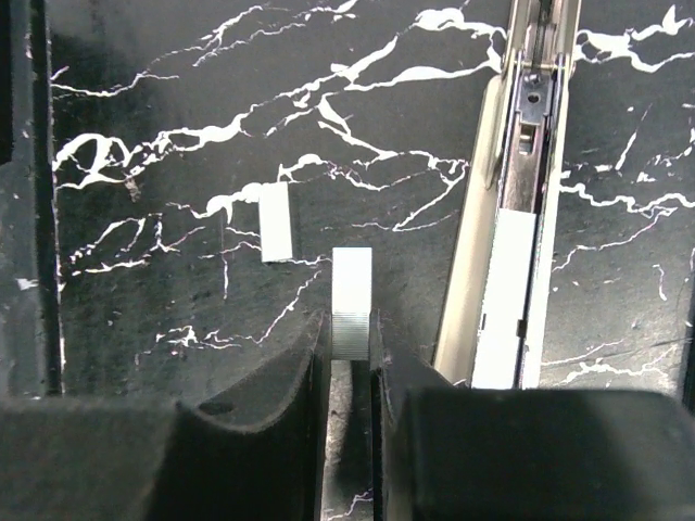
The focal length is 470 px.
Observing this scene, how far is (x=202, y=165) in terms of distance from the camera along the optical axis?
8.15 inches

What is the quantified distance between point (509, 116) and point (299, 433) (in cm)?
12.9

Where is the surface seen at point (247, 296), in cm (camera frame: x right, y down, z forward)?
(-3.9, 1.4, 18.9)

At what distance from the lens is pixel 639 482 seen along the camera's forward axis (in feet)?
0.095

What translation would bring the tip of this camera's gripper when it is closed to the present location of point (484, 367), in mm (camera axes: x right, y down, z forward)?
(40, 13, -11)

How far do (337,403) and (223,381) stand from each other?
45 mm

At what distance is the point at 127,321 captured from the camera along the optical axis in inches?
7.68

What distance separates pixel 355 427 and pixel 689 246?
13.8cm

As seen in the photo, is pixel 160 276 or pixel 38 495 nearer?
pixel 38 495

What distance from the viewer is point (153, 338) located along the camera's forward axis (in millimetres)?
191

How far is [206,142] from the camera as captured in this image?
209mm

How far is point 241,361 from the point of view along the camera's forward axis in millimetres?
182

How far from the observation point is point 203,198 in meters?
0.203

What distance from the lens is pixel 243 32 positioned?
0.725 feet

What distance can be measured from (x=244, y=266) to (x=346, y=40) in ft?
0.360

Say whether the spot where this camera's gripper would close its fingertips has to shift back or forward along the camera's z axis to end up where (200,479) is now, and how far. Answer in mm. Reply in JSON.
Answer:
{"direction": "back", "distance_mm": 106}

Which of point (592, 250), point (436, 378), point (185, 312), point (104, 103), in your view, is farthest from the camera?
point (104, 103)

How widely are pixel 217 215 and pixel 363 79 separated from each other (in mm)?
85

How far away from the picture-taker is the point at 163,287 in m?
0.196

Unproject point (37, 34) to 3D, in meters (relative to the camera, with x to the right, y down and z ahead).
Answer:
(-0.153, -0.112, 0.242)

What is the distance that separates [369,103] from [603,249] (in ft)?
0.362

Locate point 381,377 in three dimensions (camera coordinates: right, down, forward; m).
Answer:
(0.007, 0.023, 0.091)

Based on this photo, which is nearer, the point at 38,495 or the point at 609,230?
the point at 38,495

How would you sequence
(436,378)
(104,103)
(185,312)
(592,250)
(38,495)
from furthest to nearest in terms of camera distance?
(104,103) > (185,312) > (592,250) > (436,378) > (38,495)

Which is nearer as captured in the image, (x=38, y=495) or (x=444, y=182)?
(x=38, y=495)

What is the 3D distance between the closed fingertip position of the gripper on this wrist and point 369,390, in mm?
36

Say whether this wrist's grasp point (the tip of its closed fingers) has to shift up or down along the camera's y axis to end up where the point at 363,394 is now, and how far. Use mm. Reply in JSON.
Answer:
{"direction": "down", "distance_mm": 30}
